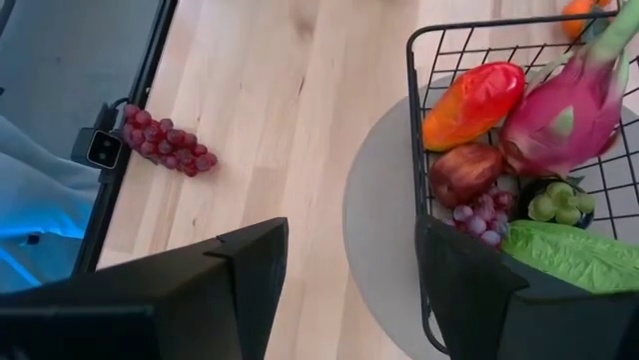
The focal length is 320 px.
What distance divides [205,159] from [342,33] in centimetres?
26.4

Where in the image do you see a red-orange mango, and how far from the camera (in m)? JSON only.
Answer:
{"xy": [474, 95], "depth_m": 0.312}

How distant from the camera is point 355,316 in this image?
36.1cm

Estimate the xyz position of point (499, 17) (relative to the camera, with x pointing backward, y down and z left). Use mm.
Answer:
(-432, -217, -250)

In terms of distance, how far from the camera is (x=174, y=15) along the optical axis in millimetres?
528

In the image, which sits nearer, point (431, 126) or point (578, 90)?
point (578, 90)

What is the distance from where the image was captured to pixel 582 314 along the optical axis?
45 mm

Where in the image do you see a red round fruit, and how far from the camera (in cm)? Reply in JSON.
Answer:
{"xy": [466, 172], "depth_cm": 31.6}

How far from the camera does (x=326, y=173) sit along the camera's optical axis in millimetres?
412

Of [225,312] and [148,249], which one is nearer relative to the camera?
[225,312]

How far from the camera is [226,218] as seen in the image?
0.42 m

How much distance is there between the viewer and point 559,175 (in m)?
0.31

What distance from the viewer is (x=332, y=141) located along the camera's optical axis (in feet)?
1.39

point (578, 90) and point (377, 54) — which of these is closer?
point (578, 90)

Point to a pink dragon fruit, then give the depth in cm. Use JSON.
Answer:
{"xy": [569, 110], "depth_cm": 27.5}

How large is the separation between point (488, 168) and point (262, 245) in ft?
0.98

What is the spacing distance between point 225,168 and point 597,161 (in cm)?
44.4

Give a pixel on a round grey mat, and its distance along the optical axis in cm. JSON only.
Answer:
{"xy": [374, 221], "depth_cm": 38.6}

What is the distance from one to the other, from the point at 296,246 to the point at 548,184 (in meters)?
0.27

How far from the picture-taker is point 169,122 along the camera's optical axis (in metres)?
0.43

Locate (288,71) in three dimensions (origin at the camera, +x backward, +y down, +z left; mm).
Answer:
(-462, -153, 40)
